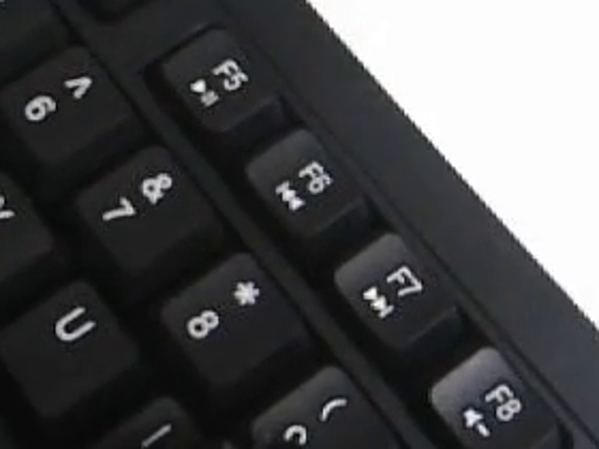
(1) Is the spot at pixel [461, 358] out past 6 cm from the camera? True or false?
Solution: True.
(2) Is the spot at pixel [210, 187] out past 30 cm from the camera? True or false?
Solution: False.
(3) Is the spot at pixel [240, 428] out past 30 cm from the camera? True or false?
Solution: False.
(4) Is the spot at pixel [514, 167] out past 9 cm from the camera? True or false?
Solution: True.
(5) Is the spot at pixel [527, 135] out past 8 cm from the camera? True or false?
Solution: True.
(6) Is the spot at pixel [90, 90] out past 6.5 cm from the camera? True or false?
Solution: True.
